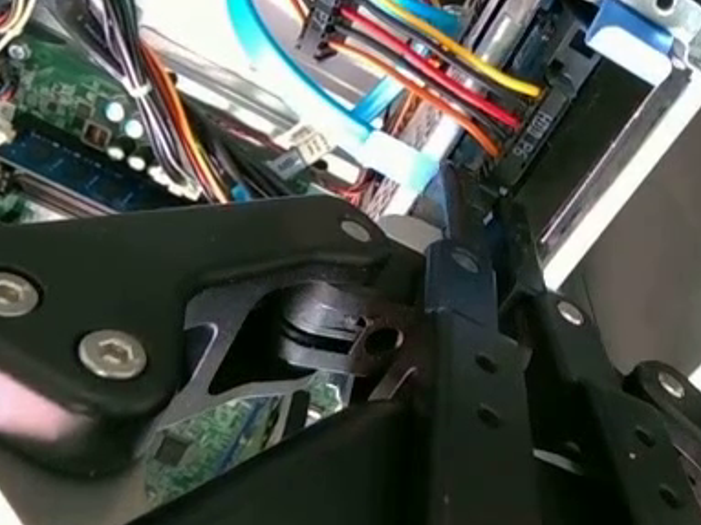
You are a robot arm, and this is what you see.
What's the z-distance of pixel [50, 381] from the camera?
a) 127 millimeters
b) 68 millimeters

b)

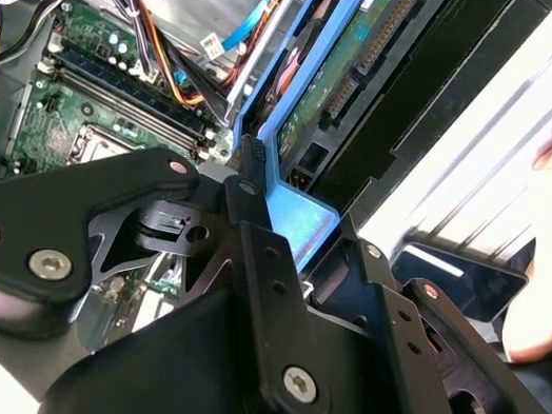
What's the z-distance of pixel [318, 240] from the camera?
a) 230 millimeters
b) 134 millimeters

b)

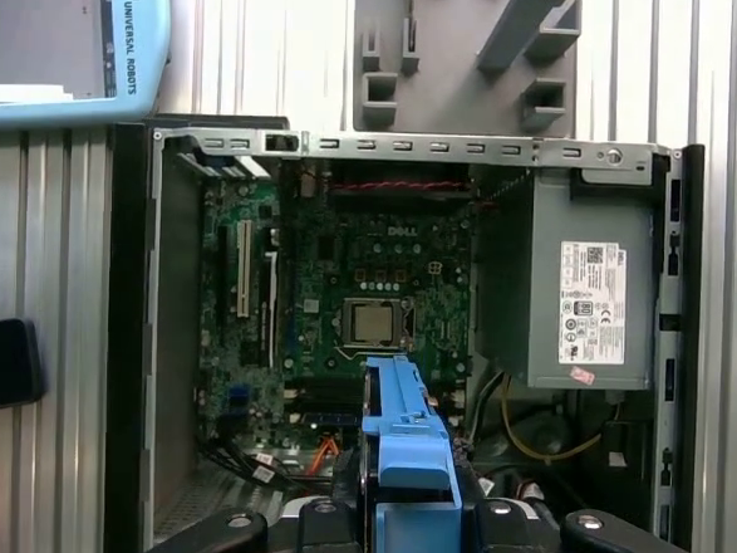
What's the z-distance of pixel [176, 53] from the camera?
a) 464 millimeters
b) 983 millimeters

a)

